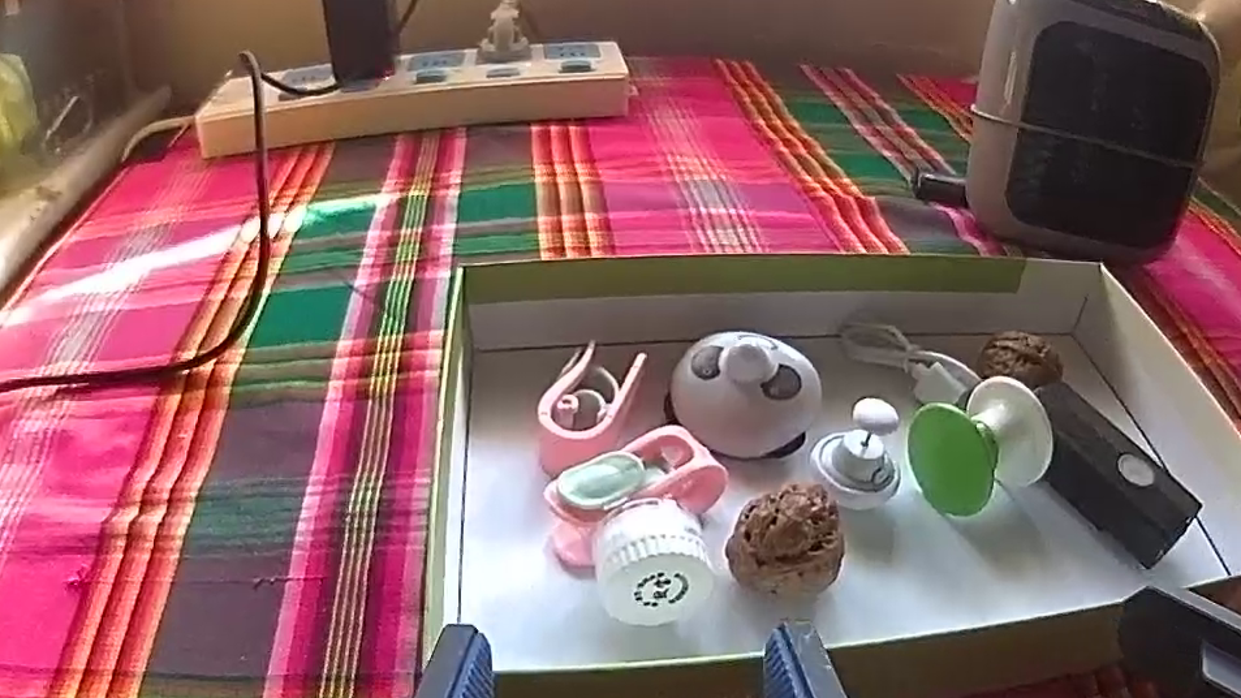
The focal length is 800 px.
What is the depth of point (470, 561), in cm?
20.4
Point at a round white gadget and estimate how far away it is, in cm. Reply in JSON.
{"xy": [741, 388], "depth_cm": 23.0}
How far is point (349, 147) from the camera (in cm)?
40.4
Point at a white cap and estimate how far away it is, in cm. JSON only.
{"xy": [653, 578], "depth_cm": 17.9}
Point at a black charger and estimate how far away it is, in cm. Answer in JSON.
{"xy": [358, 24], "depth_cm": 38.9}
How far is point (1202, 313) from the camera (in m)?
0.317
